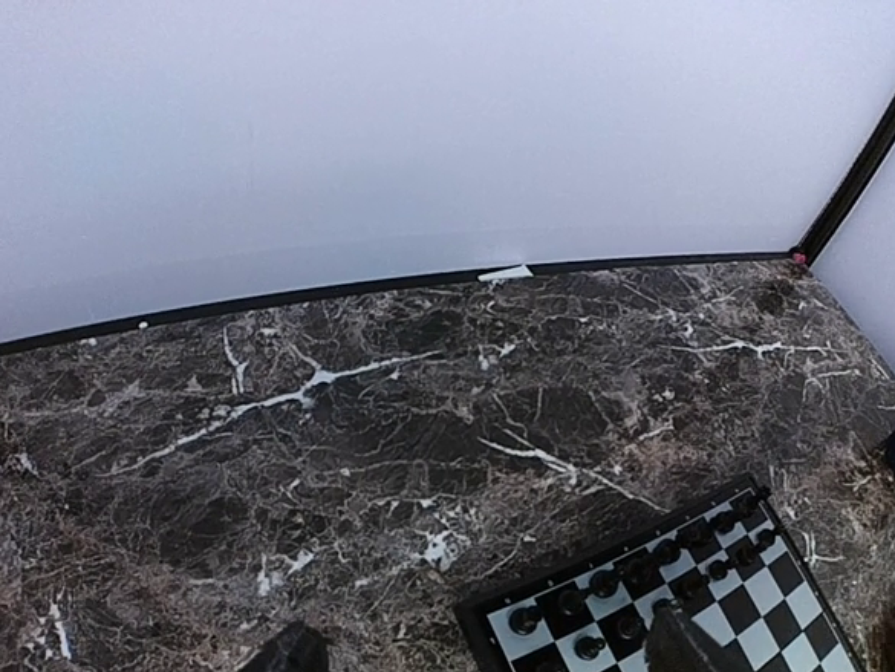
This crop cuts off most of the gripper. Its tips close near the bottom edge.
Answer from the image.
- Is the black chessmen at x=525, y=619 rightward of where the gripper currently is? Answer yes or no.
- Yes
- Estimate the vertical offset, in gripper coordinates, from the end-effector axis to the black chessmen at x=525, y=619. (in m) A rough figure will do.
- Down: 0.17 m
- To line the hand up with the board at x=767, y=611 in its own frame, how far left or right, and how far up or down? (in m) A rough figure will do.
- Right: 0.22 m / down: 0.22 m
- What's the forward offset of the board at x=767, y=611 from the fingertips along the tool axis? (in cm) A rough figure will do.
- 16 cm
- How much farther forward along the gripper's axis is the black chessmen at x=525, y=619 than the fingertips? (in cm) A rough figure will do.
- 14 cm
